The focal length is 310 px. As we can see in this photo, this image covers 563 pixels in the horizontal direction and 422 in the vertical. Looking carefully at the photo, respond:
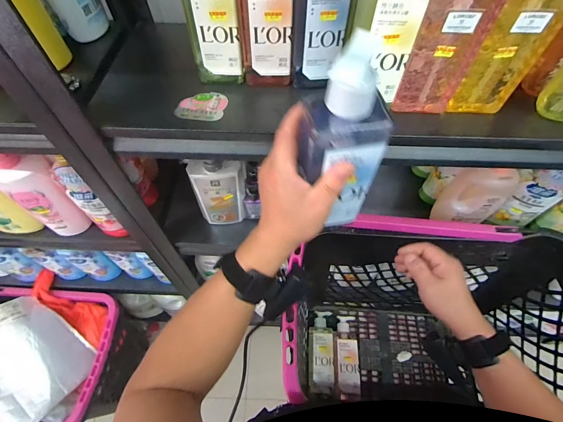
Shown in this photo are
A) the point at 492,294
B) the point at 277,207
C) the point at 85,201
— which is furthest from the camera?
the point at 492,294

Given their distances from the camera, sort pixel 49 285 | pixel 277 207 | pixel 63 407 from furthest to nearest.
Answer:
pixel 49 285, pixel 63 407, pixel 277 207

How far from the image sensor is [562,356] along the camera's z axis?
24.20 inches

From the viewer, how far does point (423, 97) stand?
0.43 m

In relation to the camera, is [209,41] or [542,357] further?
[542,357]

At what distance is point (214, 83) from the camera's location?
1.609 ft

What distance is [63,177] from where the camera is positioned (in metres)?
0.55

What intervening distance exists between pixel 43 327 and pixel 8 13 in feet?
3.44

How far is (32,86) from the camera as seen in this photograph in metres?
0.36

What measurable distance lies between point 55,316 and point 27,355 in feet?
0.41

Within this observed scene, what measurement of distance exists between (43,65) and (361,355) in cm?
98.2

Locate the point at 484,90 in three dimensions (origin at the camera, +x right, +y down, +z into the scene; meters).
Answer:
(0.282, -0.168, 0.426)

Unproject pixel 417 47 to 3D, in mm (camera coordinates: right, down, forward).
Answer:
(162, -195, 367)

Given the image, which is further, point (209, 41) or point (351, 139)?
point (209, 41)

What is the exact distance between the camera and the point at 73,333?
1045 mm

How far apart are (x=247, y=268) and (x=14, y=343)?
1078 millimetres

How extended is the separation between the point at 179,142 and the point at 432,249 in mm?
396

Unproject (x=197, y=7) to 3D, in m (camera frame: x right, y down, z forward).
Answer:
(-0.105, -0.257, 0.387)

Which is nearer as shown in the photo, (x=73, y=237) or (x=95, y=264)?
(x=73, y=237)

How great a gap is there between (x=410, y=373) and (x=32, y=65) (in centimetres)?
106.8

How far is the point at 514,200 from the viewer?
0.64 metres

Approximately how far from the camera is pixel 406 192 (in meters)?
0.84

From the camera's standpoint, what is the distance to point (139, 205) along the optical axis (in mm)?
576
